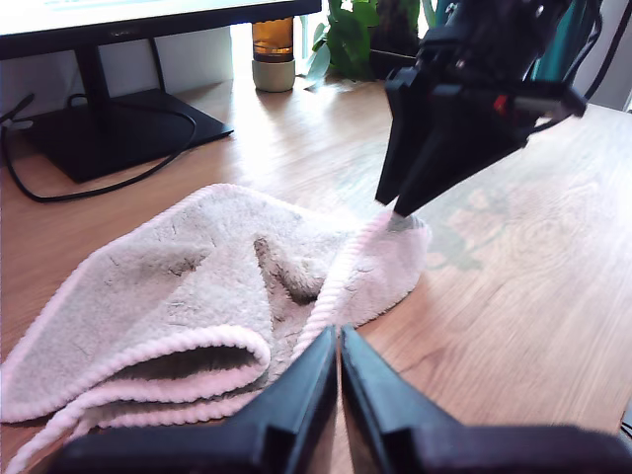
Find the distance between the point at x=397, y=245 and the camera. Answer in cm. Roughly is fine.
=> ~31 centimetres
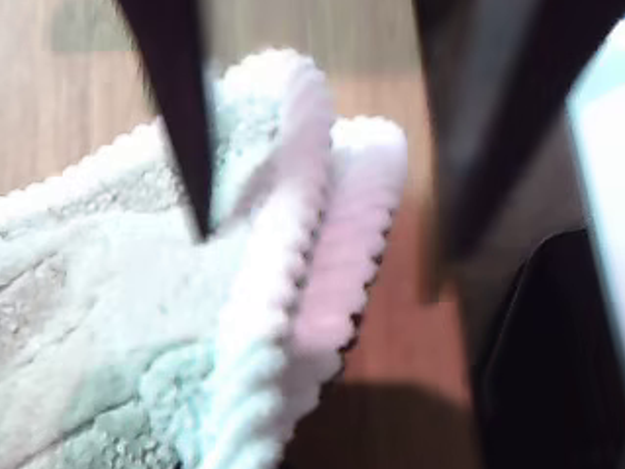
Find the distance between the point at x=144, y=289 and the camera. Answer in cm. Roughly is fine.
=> ~21 centimetres
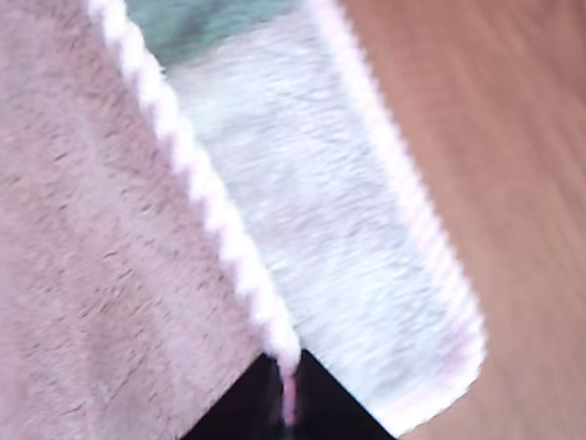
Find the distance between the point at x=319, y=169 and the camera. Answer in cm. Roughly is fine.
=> ~23 centimetres
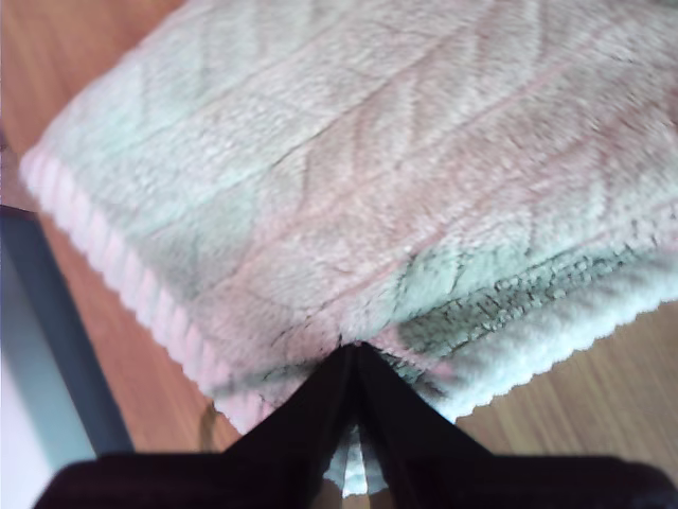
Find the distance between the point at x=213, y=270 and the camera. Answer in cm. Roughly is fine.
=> ~14 centimetres
